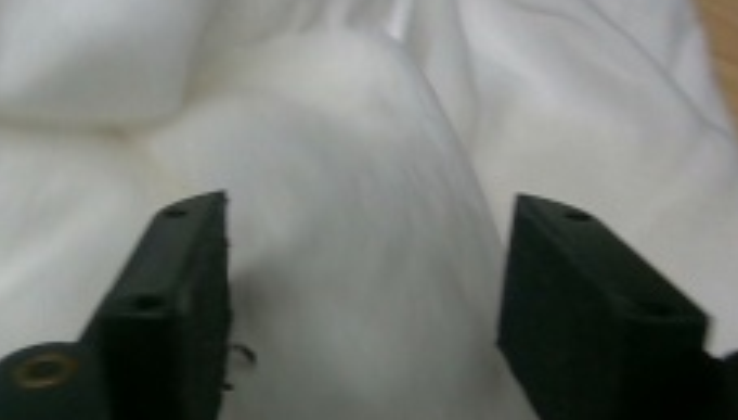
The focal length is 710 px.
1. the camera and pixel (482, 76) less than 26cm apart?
Yes
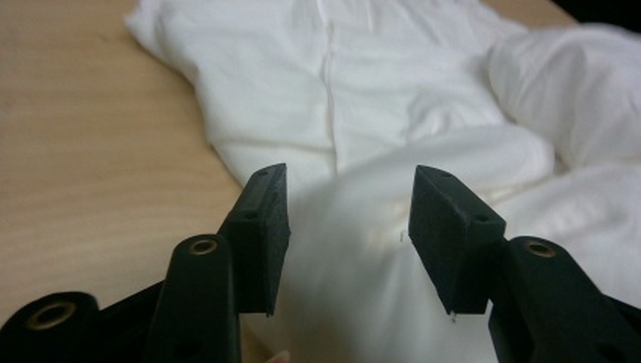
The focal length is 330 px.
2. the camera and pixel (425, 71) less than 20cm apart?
No
